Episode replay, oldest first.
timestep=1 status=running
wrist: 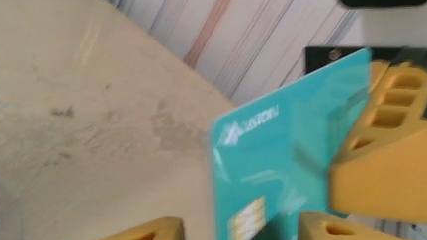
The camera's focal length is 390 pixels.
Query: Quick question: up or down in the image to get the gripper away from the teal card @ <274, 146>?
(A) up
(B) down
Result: (B) down
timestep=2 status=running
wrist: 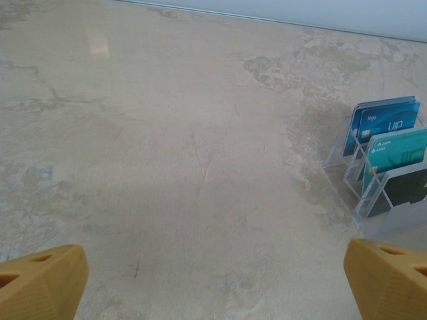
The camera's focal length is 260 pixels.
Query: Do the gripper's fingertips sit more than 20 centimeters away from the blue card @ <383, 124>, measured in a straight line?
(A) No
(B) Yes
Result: (B) Yes
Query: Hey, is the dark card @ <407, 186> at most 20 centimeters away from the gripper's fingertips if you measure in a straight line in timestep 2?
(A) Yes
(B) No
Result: (B) No
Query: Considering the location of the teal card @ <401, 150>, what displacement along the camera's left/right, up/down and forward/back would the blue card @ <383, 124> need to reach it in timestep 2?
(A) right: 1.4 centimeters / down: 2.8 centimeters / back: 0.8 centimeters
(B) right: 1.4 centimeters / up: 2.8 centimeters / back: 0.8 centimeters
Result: (A) right: 1.4 centimeters / down: 2.8 centimeters / back: 0.8 centimeters
